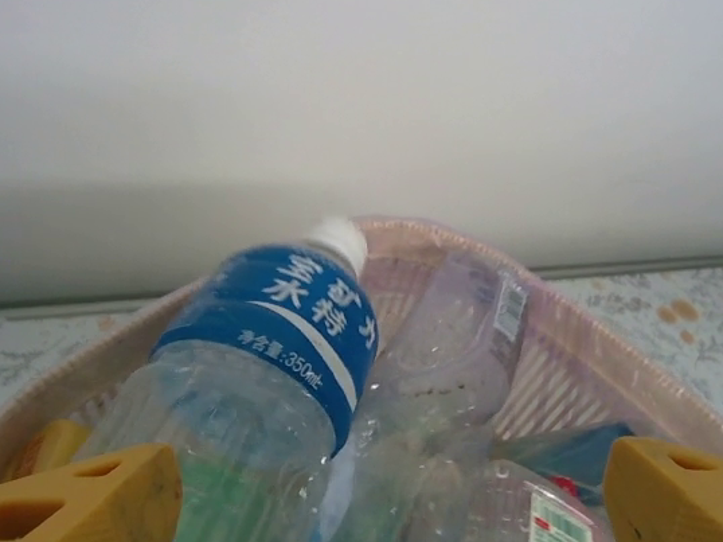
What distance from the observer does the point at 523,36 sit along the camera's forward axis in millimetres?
492

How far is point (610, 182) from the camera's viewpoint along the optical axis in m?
0.684

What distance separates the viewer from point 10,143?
0.442 meters

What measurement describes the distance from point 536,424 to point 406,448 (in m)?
0.125

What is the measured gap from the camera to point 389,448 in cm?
17.6

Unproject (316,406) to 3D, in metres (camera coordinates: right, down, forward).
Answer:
(-0.013, 0.038, 0.149)

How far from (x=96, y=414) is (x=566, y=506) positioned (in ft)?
0.538

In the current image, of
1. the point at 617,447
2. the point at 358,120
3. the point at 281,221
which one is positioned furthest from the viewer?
the point at 281,221

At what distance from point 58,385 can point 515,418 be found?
0.217 meters

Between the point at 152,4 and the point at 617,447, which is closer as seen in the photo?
the point at 617,447

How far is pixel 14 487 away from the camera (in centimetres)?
7.6

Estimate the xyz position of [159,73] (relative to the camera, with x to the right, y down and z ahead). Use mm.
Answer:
(-163, -159, 430)

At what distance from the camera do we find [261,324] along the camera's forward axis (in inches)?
5.84

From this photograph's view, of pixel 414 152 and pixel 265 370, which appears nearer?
pixel 265 370

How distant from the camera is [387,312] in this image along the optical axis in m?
0.274

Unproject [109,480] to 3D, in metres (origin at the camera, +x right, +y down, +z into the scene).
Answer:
(-0.037, 0.030, 0.078)

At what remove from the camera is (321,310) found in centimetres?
16.0

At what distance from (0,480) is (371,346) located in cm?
11.5

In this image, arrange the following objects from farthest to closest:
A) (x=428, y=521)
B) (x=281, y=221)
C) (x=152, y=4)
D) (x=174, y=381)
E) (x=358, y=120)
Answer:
(x=281, y=221), (x=358, y=120), (x=152, y=4), (x=428, y=521), (x=174, y=381)

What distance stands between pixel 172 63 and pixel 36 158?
0.145m

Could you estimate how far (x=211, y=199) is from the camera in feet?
1.754

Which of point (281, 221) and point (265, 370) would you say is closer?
point (265, 370)

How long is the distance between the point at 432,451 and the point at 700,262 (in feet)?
2.771
